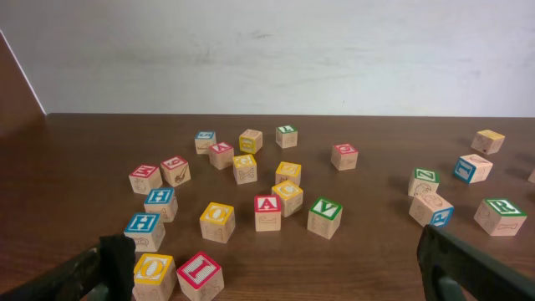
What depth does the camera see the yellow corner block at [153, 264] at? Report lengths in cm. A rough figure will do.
25
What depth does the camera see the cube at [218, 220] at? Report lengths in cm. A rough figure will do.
30
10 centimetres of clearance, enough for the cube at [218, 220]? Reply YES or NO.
YES
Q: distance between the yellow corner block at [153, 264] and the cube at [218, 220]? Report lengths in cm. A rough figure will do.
8
